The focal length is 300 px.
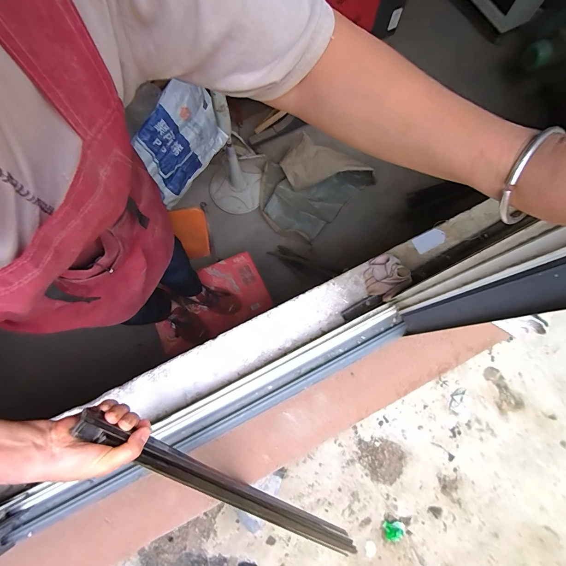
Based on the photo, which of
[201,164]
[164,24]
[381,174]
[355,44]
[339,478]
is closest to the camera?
[164,24]

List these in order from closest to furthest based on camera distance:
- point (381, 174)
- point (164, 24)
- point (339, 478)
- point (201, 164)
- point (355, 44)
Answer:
1. point (164, 24)
2. point (355, 44)
3. point (339, 478)
4. point (201, 164)
5. point (381, 174)

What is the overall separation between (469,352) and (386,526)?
43.51 inches

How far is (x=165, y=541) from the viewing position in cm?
127.6

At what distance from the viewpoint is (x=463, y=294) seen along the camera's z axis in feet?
1.30

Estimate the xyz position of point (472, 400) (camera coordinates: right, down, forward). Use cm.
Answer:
(90.5, 56.1, 141.3)

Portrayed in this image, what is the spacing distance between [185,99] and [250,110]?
53.5cm

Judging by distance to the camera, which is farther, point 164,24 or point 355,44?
point 355,44

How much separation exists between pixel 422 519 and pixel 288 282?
1279 millimetres

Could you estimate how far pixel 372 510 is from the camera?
1.31 m

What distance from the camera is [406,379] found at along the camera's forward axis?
651mm

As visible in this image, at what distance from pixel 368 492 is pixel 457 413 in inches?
21.90

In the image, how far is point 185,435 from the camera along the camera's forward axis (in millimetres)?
551

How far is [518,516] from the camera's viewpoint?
1.32 m

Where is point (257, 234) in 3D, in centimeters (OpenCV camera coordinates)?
(-15.2, -29.4, 178.5)

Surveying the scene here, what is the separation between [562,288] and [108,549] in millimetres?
831

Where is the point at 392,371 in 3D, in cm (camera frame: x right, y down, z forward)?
(23.8, 19.3, 64.6)

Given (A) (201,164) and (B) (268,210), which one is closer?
(A) (201,164)

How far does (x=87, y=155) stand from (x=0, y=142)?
0.06 metres

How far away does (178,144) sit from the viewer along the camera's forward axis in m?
1.55

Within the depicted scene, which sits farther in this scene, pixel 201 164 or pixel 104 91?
pixel 201 164

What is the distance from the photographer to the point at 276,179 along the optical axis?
1.84 metres

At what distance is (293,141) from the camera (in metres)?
1.74
